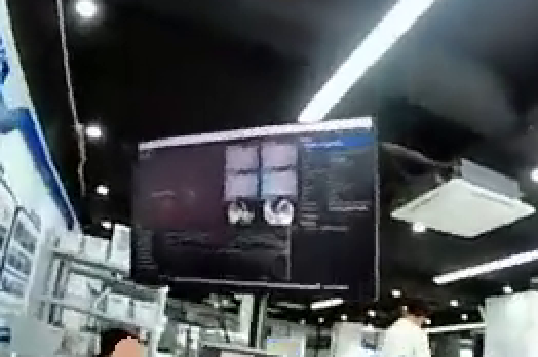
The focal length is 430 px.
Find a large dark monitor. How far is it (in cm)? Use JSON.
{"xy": [257, 212], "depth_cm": 88.3}
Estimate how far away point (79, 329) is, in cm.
437.5
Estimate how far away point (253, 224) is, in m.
0.883
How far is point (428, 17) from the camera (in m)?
2.311
